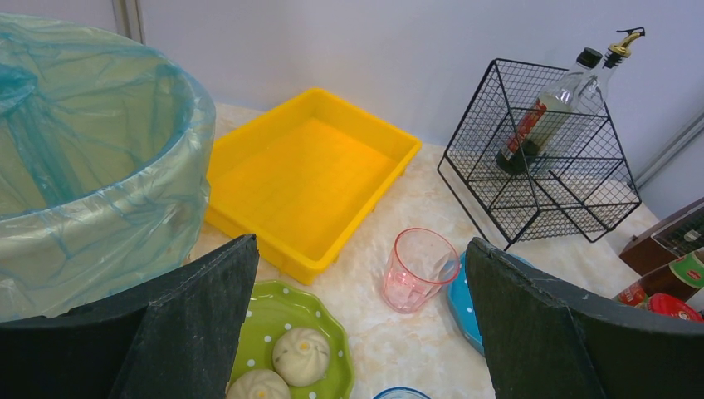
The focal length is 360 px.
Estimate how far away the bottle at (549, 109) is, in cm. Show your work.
Real size ≈ 6.5 cm
Endpoints: (536, 99), (564, 120)
Size in the image = √((564 - 536)² + (120 - 99)²) = 35 px
Distance = focal length × real size / size in the image = 360 × 6.5 / 35 = 66.9 cm
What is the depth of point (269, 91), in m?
0.72
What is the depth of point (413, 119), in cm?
78.5
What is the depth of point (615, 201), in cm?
82.9
